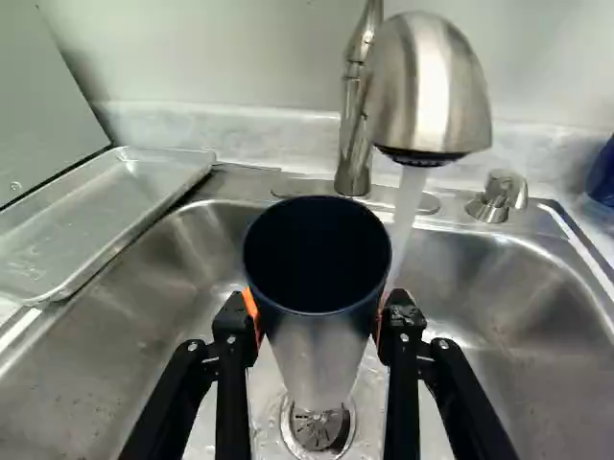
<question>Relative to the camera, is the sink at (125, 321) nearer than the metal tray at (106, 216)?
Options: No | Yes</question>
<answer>Yes</answer>
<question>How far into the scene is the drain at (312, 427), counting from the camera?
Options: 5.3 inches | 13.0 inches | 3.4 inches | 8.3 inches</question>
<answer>13.0 inches</answer>
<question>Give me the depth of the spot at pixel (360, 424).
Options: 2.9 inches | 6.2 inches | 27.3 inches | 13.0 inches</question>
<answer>13.0 inches</answer>
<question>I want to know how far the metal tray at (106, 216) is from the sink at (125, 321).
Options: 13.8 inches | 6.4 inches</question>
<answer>6.4 inches</answer>
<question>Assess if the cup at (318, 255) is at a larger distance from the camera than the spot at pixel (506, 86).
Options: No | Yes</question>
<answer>No</answer>
